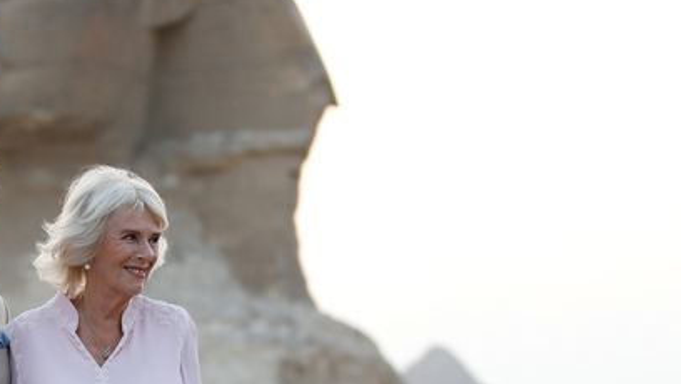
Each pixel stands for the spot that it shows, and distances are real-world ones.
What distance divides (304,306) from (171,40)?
1860mm

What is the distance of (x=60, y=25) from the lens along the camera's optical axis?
1666cm

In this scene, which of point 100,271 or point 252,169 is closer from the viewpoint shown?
point 100,271

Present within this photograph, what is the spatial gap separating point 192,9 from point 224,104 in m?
0.63

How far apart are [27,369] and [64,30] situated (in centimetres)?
1028

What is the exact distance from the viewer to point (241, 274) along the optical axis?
1720cm

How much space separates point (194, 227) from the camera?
56.3ft

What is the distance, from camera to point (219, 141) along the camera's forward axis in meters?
17.3

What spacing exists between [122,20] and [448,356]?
80.4ft

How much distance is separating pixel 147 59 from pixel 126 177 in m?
10.8

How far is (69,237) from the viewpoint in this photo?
21.4ft

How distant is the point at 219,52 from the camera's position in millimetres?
17650

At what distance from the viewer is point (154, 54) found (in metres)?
17.5

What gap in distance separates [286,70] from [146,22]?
99cm

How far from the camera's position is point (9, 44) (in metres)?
16.6

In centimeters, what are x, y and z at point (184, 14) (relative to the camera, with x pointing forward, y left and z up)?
(1750, 97, 111)

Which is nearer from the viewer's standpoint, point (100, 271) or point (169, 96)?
point (100, 271)

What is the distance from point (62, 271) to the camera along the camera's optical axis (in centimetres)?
661

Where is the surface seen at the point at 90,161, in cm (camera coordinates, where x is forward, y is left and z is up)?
(1709, 152, 19)

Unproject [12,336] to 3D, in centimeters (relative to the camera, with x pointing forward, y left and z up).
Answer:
(658, 77, -34)

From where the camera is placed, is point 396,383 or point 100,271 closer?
point 100,271
